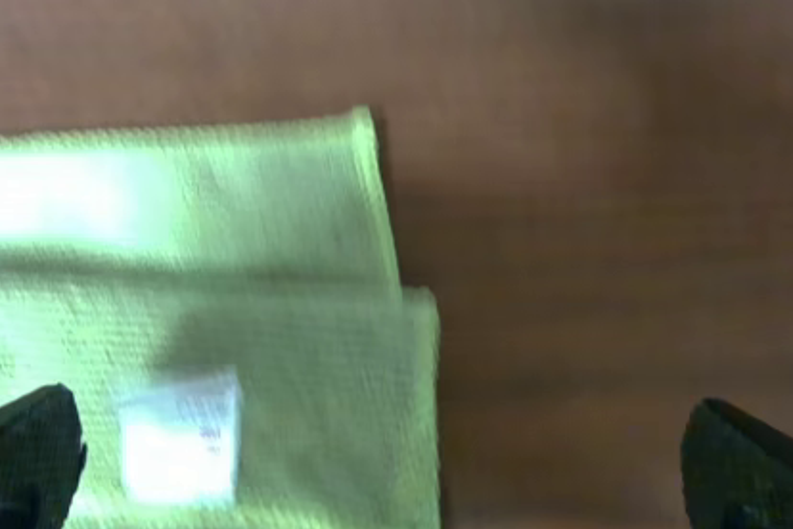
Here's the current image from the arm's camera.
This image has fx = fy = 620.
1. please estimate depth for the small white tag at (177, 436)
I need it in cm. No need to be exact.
13 centimetres.
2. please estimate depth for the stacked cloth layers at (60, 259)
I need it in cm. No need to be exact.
15 centimetres.
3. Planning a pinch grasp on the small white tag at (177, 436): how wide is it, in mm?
26 millimetres.
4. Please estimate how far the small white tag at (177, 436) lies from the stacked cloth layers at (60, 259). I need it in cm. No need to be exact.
5 centimetres.
